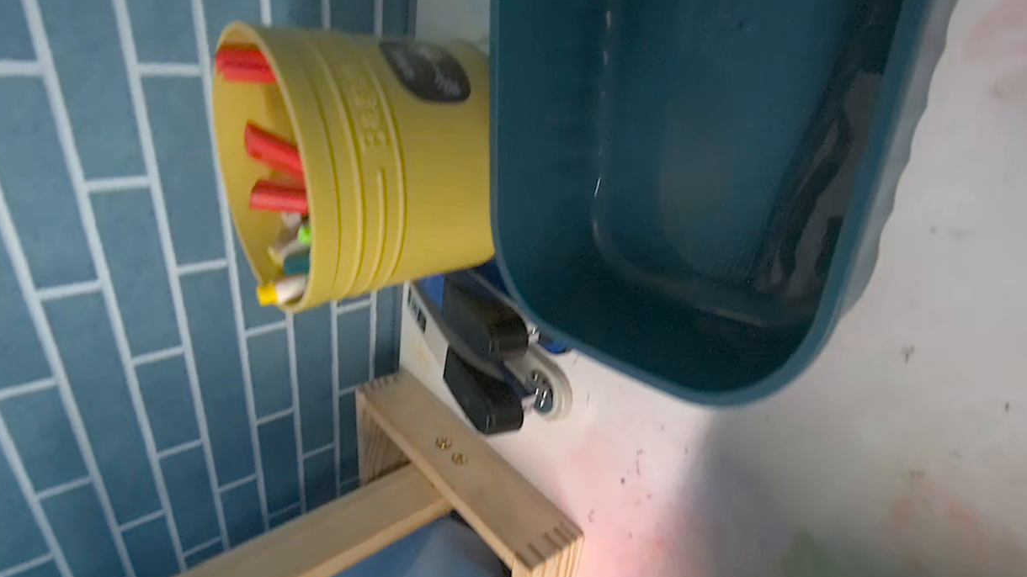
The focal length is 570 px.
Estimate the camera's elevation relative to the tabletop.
About 0.247 meters
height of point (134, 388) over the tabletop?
About 0.212 meters
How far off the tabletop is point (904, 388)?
About 0.000 meters
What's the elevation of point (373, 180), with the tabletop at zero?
About 0.129 meters
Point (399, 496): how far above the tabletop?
About 0.078 meters
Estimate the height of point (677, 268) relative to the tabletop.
About 0.000 meters
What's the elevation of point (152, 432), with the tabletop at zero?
About 0.207 meters
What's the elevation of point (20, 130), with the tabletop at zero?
About 0.234 meters
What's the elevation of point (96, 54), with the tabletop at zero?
About 0.189 meters
